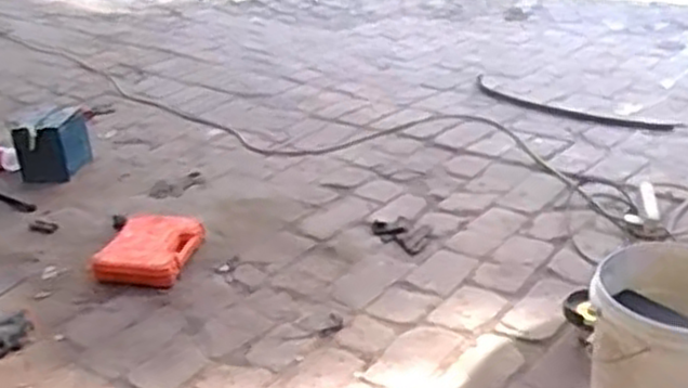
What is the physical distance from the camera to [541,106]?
112.60 inches

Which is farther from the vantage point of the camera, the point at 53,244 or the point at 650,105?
the point at 650,105

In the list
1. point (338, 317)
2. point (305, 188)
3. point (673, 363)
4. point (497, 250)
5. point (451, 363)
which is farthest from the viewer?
point (305, 188)

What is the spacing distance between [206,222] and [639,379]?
1226 mm

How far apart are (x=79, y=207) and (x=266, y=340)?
0.920 metres

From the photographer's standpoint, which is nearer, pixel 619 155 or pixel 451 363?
pixel 451 363

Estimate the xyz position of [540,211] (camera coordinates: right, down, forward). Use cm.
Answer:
(49.0, 4.5, 207.6)

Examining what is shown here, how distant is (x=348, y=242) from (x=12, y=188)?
1.103m

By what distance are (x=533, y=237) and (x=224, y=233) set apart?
2.492ft

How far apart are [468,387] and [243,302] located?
1.809 ft

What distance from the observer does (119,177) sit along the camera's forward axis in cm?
245.0

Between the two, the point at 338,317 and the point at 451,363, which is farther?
the point at 338,317

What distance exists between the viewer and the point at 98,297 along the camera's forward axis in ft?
5.936

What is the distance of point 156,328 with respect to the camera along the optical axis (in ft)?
5.537

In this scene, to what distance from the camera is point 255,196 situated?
2249 mm

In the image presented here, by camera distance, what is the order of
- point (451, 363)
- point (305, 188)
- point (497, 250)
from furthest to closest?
point (305, 188), point (497, 250), point (451, 363)

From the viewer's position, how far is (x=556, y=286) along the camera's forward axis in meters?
1.760

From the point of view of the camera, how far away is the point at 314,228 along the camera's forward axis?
2.064 meters

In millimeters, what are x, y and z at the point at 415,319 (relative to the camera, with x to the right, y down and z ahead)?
(146, 254, 1673)

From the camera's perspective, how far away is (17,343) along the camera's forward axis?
1628mm

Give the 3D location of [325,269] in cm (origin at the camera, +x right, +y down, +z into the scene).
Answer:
(-4.3, 17.1, 186.5)

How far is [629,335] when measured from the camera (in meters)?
1.222

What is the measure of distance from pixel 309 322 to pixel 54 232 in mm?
816
